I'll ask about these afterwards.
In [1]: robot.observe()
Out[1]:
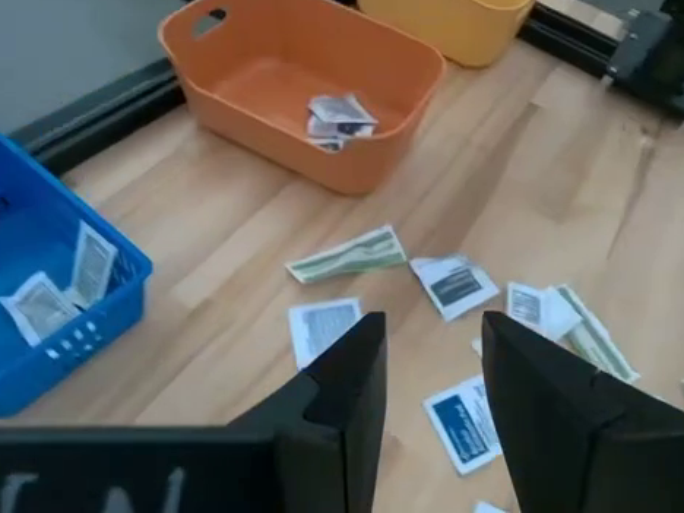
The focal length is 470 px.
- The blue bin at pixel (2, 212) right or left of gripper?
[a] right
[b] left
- b
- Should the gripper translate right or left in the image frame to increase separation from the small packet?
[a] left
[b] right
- b
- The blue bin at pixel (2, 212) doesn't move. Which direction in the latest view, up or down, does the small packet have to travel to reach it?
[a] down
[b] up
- b
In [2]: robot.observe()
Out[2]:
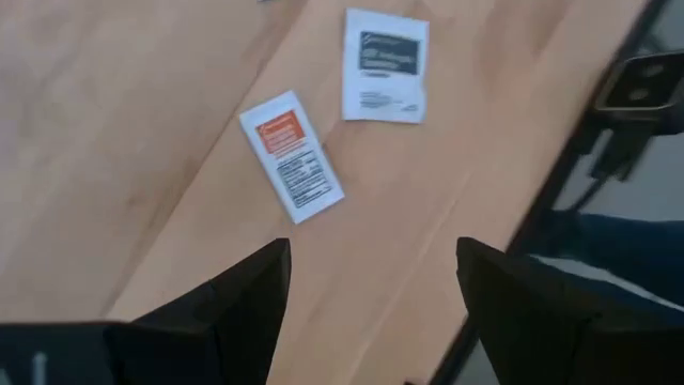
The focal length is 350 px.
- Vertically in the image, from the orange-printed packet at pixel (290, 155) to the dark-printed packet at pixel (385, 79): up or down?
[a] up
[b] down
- a
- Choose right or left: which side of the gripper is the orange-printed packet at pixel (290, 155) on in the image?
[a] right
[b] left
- b
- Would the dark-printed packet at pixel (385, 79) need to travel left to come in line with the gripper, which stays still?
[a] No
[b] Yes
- b
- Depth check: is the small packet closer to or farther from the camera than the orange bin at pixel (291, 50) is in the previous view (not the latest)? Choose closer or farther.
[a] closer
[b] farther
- a
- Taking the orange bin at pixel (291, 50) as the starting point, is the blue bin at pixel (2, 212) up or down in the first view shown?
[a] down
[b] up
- a
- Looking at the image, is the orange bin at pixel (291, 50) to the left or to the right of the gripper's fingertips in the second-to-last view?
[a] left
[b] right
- a
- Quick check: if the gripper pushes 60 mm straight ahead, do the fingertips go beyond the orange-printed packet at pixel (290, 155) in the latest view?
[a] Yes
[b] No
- b
